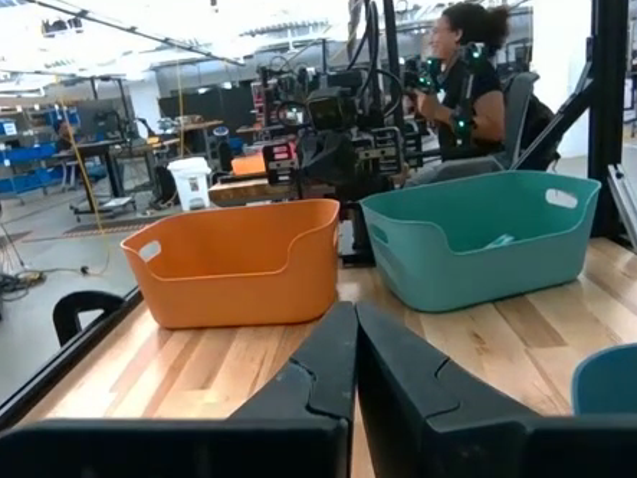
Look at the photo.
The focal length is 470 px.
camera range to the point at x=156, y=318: 60.7 centimetres
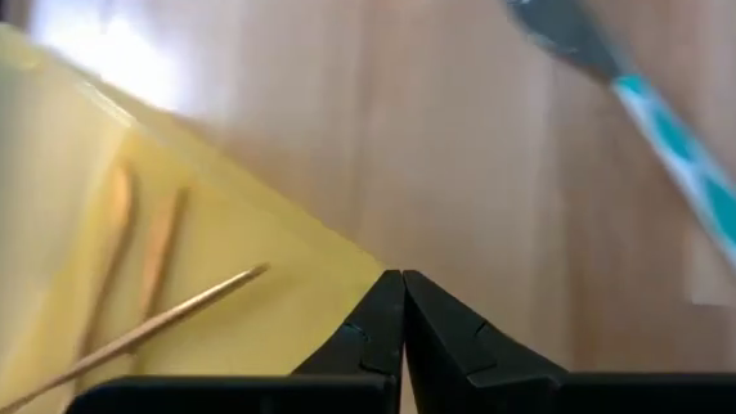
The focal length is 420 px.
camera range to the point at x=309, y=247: 17.1 centimetres
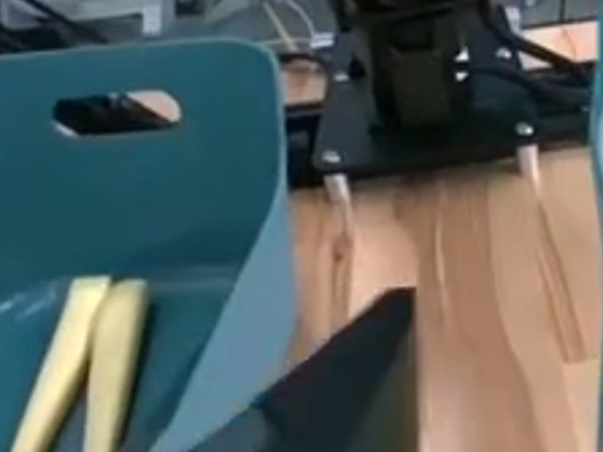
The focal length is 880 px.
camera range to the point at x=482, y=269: 41.0 centimetres
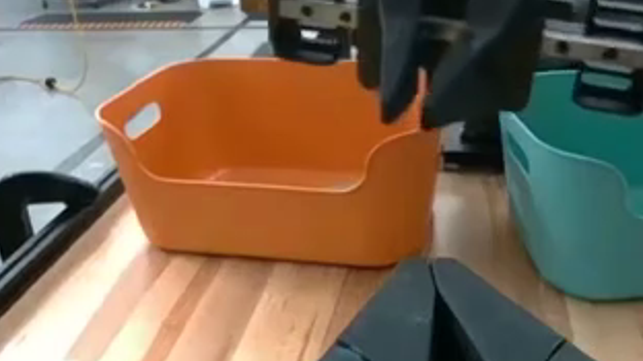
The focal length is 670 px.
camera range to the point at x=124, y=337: 47.6 centimetres
